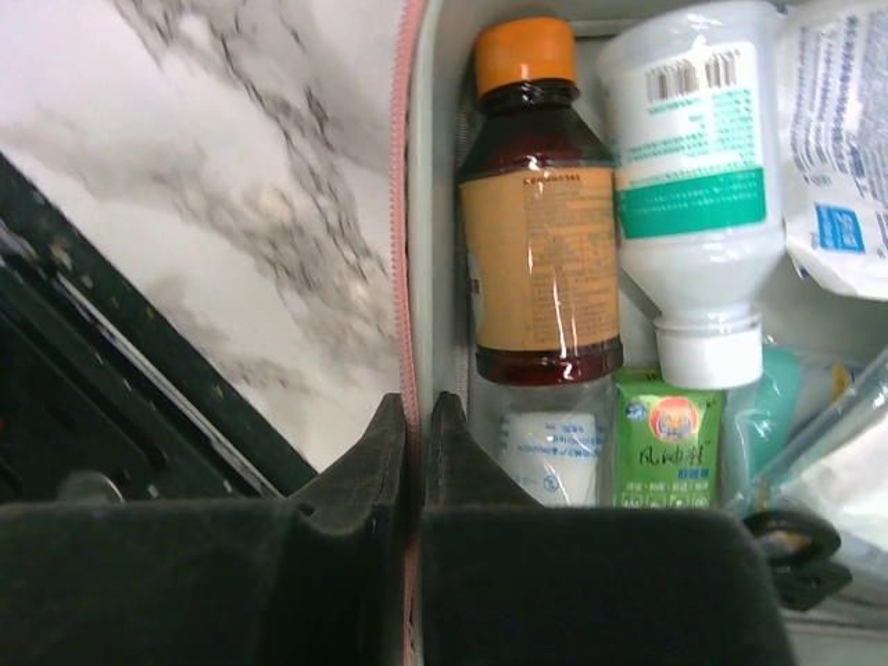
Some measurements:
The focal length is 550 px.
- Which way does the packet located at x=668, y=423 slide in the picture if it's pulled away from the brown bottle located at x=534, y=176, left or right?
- Right
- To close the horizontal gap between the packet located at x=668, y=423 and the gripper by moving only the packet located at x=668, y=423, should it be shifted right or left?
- Left
